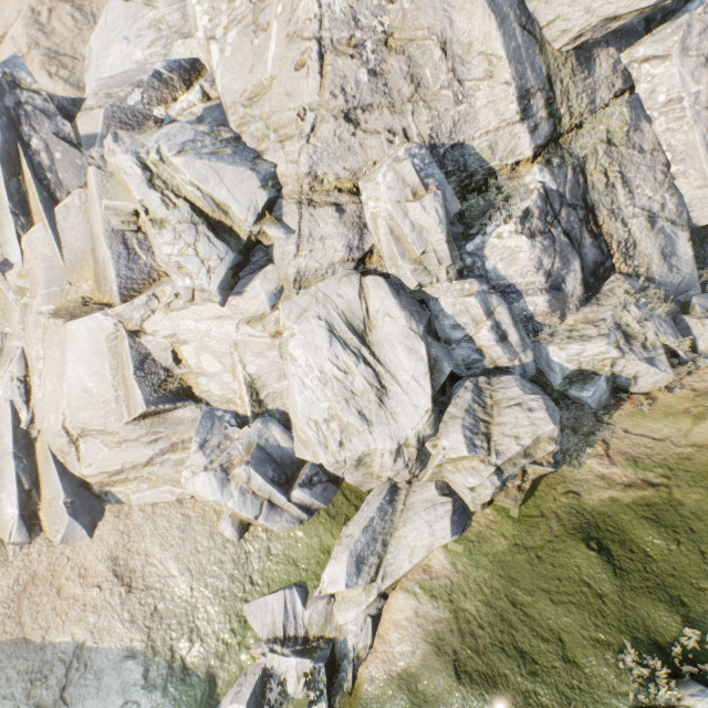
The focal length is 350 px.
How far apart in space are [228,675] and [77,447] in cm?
932

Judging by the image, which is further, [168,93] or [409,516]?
[168,93]

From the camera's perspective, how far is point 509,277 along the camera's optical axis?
37.3 ft

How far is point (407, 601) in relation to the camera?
966 centimetres

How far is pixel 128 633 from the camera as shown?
11234 millimetres

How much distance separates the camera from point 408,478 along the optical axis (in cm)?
1160

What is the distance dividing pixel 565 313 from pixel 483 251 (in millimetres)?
3366

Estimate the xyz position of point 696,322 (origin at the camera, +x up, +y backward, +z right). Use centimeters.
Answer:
(99, -1113, 1077)

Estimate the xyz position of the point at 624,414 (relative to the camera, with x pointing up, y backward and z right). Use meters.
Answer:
(-1.79, -10.48, 8.01)

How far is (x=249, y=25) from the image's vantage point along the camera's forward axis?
11734 mm

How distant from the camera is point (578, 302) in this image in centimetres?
1155

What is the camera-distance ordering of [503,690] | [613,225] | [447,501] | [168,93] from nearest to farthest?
[503,690], [447,501], [613,225], [168,93]

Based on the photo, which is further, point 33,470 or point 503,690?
point 33,470

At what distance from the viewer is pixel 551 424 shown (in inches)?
349

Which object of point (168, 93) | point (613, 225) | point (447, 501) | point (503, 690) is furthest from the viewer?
point (168, 93)

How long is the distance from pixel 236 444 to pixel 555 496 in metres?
9.97

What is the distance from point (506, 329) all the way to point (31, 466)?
59.1 feet

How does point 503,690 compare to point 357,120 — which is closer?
point 503,690

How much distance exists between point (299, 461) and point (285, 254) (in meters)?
7.04

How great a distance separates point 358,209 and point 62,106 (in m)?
11.6

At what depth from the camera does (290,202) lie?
11531mm

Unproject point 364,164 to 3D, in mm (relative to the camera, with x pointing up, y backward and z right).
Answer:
(6038, -11266, 334)

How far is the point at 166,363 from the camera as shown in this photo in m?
12.6
